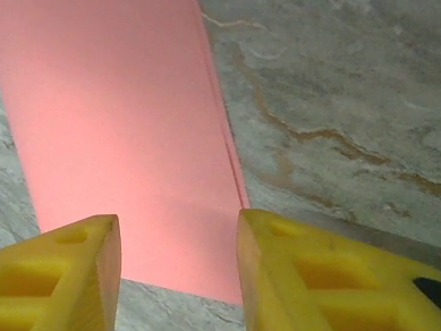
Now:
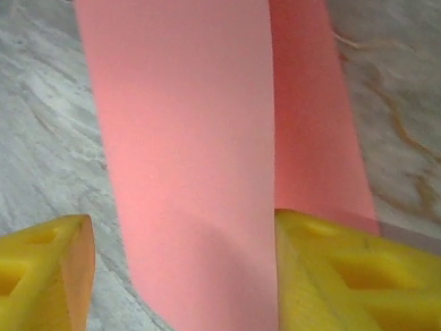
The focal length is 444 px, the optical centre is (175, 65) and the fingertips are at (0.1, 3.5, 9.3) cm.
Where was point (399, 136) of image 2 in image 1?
[260, 112]
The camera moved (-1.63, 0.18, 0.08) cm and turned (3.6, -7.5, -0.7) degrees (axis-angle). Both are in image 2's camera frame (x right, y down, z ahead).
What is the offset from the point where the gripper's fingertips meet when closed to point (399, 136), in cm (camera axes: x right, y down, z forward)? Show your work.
Same point in image 1: (260, 112)
Lens distortion: small
With the camera's turn undone = (260, 112) rotated by (-3.6, 7.5, 0.7) degrees = (322, 144)
Parallax in x = 322 − 399 = -77 px
Pixels from centre = 322 − 175 = 147 px
Depth = (focal length × move right − pixels from centre × move ahead) ÷ parallax = (444 × (-1.63) − 147 × 0.08) ÷ (-77) = (-723.72 − 11.76) ÷ (-77) = -735.48 ÷ (-77) = 9.6 cm
Right of the camera = (x − centre x) × depth ÷ focal length = (399 − 175) × 9.6 ÷ 444 = 4.8 cm
Down from the camera = (y − centre y) × depth ÷ focal length = (136 − 65) × 9.6 ÷ 444 = 1.5 cm
Offset = (right, down, depth) − fingertips = (4.8, 1.5, 9.6) − (0.1, 3.5, 9.3) = (4.7, -2.0, 0.3) cm
Between the fingers? maybe
